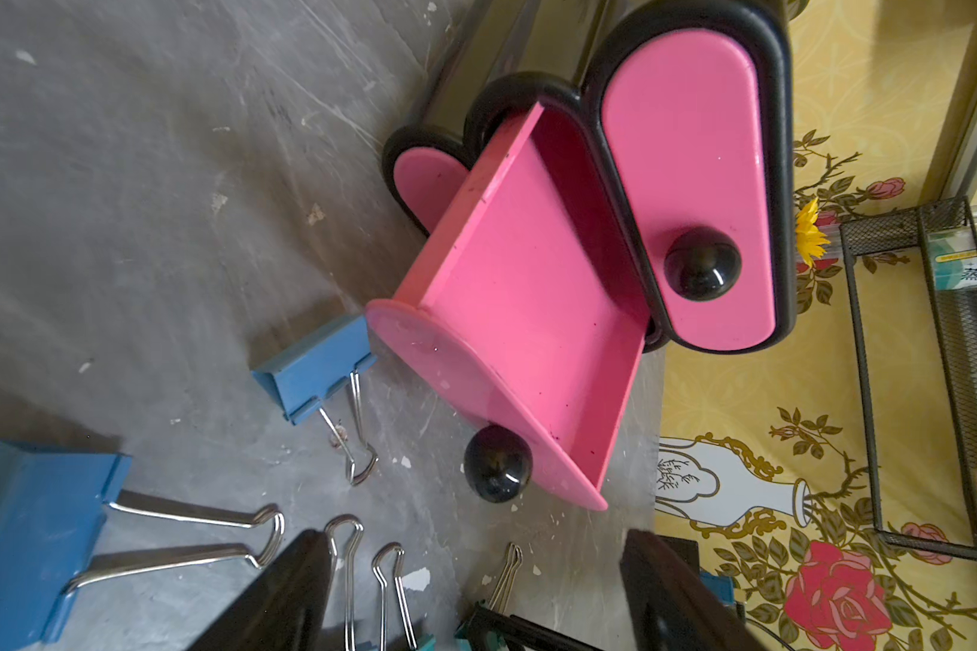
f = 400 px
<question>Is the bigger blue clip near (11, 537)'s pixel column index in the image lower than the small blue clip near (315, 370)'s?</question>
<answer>yes</answer>
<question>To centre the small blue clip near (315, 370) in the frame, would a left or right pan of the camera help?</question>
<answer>left</answer>
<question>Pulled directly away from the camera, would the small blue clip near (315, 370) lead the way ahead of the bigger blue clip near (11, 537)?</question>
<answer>yes</answer>
